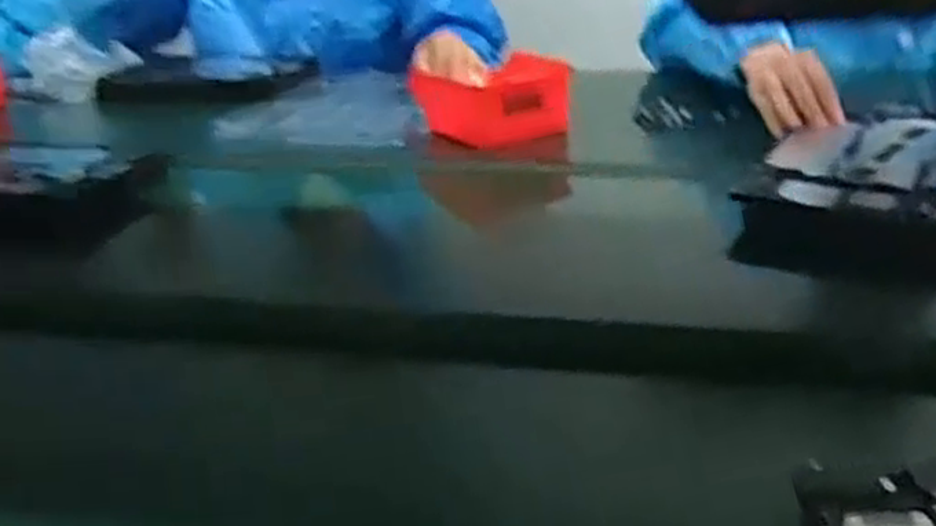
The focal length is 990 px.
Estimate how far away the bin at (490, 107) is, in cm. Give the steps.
Edges: (413, 99), (571, 72)
Real size ≈ 16.1 cm
Size in the image = √((571 - 413)² + (99 - 72)²) = 160 px
Distance = focal length · real size / size in the image = 990 · 16.1 / 160 = 99.6 cm
